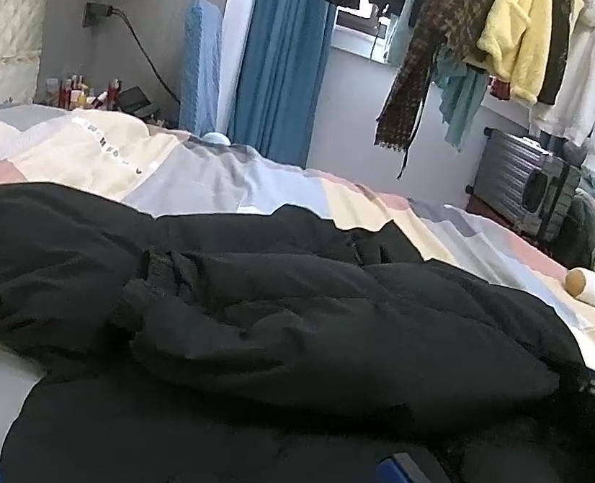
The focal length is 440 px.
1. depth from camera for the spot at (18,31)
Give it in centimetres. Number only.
78.1
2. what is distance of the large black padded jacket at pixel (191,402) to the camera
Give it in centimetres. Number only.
25.5
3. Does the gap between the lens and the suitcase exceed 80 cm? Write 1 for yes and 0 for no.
1
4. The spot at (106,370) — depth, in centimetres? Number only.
26.1
